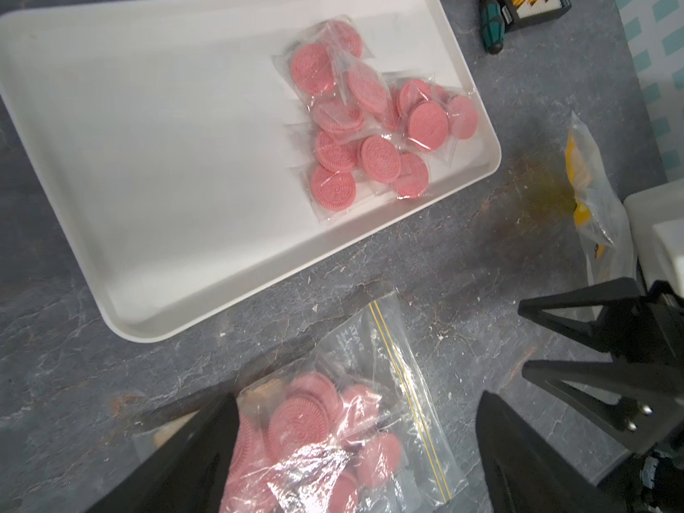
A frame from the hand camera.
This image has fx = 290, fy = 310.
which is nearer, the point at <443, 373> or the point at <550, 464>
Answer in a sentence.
The point at <550, 464> is closer to the camera.
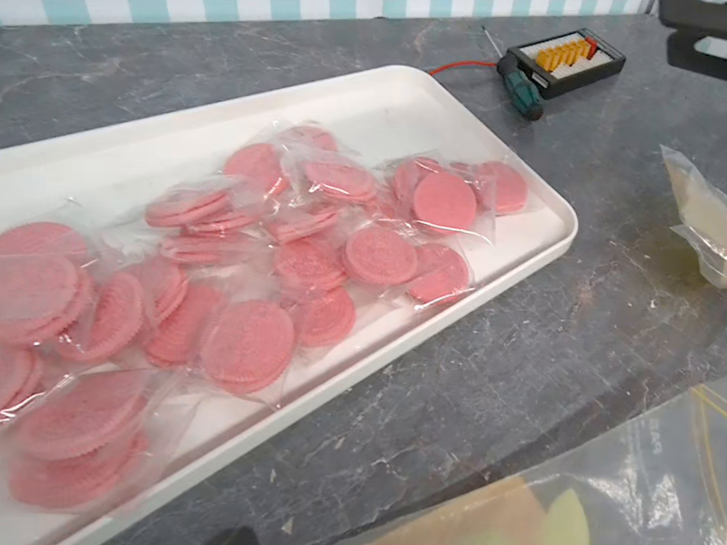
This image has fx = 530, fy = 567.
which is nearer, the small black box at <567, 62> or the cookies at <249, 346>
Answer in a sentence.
The cookies are closer to the camera.
